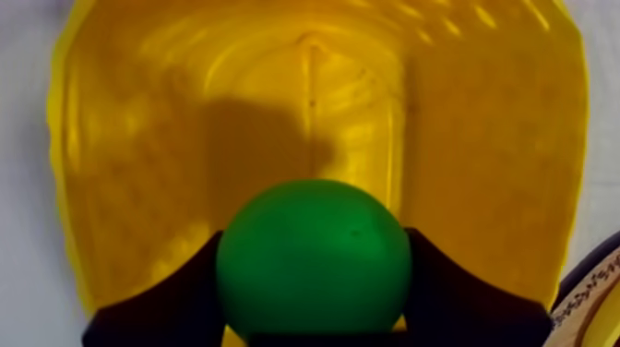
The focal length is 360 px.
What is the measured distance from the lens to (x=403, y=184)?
21.8cm

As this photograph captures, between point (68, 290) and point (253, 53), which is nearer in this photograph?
point (253, 53)

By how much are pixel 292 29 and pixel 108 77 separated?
106mm

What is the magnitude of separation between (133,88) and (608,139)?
351mm

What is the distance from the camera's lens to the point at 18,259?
210mm

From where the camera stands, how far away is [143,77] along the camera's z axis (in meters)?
0.134

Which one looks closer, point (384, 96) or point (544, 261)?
point (544, 261)

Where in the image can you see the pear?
(314, 259)

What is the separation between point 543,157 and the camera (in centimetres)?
12.5

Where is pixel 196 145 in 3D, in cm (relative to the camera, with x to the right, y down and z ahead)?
(-6.2, -1.7, 19.1)

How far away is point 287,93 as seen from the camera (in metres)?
0.198

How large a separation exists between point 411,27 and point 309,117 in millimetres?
77

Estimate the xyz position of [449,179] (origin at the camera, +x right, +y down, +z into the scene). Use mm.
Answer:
(79, 2, 189)

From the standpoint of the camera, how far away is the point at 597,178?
0.783ft

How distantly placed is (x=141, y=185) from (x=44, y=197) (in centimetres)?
12.6

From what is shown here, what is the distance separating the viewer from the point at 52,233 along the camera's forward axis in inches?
8.16

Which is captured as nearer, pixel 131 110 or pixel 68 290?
pixel 131 110

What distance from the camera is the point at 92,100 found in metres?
0.105
